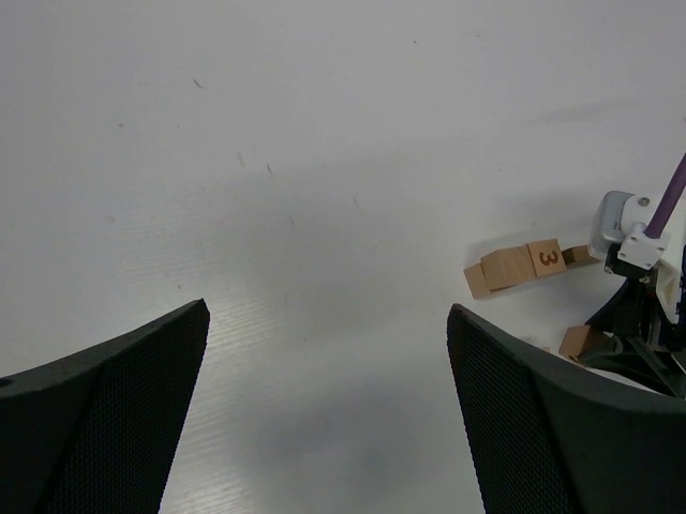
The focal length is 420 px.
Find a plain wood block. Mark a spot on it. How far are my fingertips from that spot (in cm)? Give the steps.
Where the fingertips would meet: at (324, 309), depth: about 14.9 cm
Plain wood block: at (547, 252), depth: about 35.7 cm
Ahead = object depth - fingertip depth = 35.7 - 14.9 = 20.8 cm
Right of the fingertips: about 18.2 cm
Down from the fingertips: about -2.4 cm
Straight-line distance = sqrt(ahead^2 + right^2 + down^2) = sqrt(20.8^2 + 18.2^2 + (-2.4)^2) = 27.7 cm
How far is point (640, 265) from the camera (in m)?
0.251
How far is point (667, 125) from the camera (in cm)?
50.0
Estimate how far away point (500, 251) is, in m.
0.350
